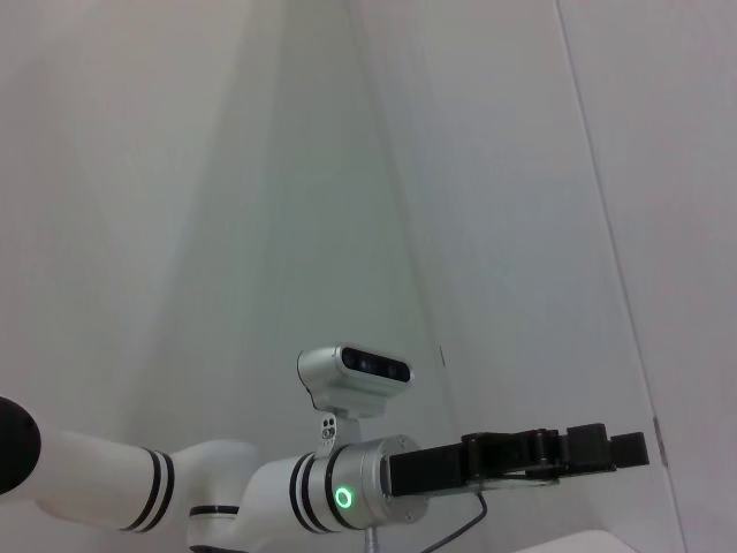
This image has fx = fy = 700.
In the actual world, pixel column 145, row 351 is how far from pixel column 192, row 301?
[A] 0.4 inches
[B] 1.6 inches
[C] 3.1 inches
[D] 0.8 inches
C
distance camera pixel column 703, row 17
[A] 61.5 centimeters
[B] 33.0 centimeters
A
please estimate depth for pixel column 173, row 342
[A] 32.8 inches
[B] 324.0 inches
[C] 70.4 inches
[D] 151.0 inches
A
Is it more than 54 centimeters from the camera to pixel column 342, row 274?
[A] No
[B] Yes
B
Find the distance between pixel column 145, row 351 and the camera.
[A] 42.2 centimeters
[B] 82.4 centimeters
B
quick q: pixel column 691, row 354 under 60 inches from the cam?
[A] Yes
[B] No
A
